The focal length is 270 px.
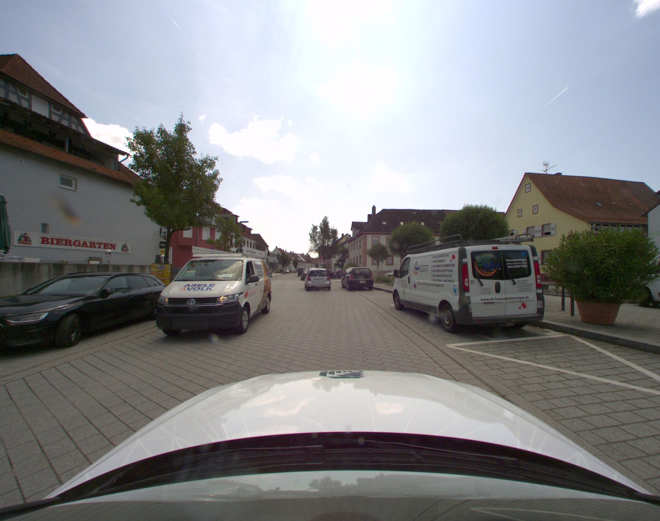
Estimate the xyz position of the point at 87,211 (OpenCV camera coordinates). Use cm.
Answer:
(-1535, -305, 1772)

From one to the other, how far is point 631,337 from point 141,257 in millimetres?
25855

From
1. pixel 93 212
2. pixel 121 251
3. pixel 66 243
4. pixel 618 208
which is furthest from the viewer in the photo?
pixel 618 208

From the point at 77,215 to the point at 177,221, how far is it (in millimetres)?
13047

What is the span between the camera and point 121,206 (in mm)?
19768

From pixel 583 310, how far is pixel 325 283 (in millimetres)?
13849

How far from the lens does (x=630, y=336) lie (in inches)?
181

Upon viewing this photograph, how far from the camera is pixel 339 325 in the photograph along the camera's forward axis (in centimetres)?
725

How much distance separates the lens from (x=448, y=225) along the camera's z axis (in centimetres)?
1264

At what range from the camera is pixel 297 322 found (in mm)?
7677

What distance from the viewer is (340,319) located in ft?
26.5

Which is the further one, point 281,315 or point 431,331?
point 281,315

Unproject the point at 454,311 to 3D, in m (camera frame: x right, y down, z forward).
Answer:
(2.71, 1.10, 5.72)

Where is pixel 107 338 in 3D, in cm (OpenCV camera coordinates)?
(-495, 172, 614)

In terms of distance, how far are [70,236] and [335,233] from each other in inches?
1282

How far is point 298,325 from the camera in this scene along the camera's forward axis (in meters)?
7.21

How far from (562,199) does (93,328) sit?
38.4m

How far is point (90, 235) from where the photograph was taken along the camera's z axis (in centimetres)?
1786

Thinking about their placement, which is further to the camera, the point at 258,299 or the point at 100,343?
the point at 258,299

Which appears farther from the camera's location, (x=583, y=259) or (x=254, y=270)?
(x=254, y=270)

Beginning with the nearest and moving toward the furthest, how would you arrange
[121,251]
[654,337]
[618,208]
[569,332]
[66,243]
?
[654,337] < [569,332] < [66,243] < [121,251] < [618,208]

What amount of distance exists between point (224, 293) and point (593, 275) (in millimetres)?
8425

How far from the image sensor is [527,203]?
31.2m
